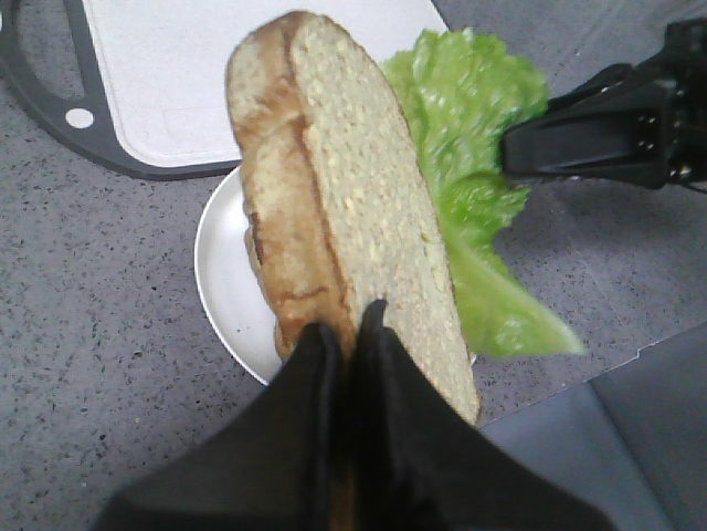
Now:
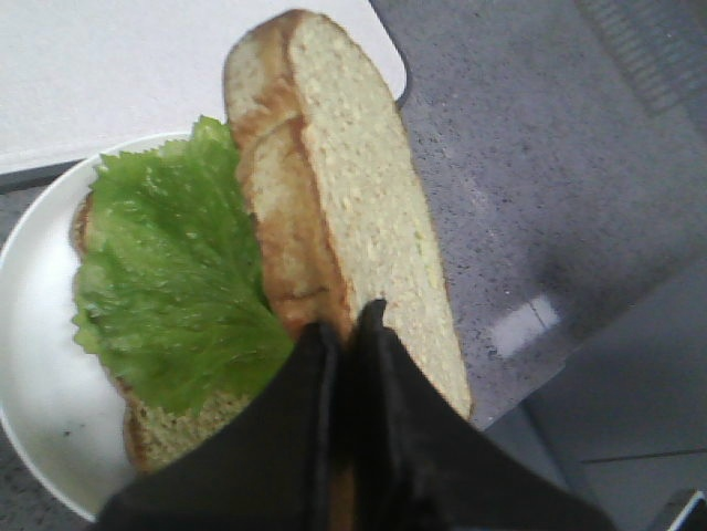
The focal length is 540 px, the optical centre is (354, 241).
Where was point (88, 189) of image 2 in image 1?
hidden
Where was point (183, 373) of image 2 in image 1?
hidden
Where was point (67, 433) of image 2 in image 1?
[239, 330]
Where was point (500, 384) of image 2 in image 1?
[574, 359]
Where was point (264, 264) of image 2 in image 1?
moved
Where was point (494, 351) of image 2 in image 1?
hidden
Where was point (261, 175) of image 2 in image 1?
moved
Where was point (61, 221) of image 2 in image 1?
[240, 196]
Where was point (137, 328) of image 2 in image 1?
hidden
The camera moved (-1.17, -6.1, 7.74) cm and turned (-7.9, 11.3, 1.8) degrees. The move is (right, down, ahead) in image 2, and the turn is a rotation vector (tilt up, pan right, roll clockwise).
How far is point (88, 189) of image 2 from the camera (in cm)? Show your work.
Same point in image 1: hidden, so can't triangulate
Depth by eye ≈ 23.9 cm
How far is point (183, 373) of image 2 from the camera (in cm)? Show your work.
Same point in image 1: hidden, so can't triangulate
Depth by eye ≈ 20.8 cm
